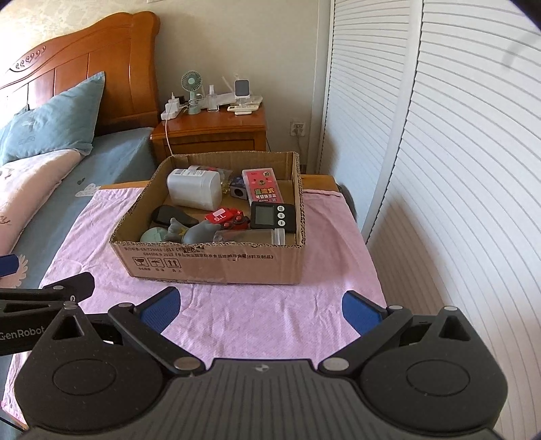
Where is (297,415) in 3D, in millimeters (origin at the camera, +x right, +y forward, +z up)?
(7, 40, -36)

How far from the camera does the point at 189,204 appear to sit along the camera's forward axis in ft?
1.355

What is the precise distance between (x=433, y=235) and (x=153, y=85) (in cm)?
119.1

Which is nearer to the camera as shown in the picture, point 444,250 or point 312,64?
point 444,250

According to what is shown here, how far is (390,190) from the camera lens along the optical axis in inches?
23.10

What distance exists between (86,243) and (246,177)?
32.4 cm

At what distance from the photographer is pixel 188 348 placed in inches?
10.38

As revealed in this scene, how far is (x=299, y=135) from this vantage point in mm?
1331

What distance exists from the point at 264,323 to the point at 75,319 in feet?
0.808

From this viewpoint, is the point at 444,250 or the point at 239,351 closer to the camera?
the point at 239,351

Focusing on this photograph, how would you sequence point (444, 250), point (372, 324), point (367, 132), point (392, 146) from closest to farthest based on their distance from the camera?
point (372, 324) < point (444, 250) < point (392, 146) < point (367, 132)

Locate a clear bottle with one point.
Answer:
[250,236]

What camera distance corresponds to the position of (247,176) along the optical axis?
1.368 ft

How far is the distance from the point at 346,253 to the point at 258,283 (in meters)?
0.138

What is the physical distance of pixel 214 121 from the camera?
946mm

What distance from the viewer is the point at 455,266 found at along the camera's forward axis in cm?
35.0

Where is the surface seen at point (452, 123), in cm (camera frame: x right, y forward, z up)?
(33.7, 31.9, 19.1)

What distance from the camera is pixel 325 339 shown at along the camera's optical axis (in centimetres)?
27.1
